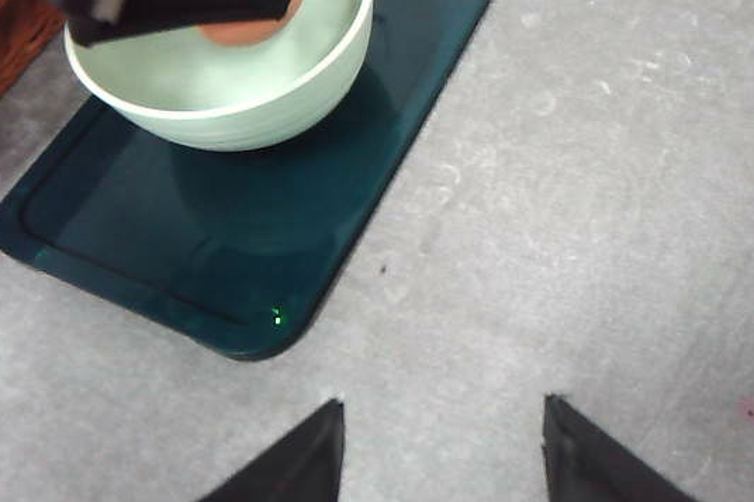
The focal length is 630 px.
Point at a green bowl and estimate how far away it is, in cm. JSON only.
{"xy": [201, 94], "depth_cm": 31.5}
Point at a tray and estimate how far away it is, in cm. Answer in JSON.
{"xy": [227, 246], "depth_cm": 28.5}
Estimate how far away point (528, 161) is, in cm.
30.0
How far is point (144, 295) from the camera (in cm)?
27.3
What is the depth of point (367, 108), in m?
0.316
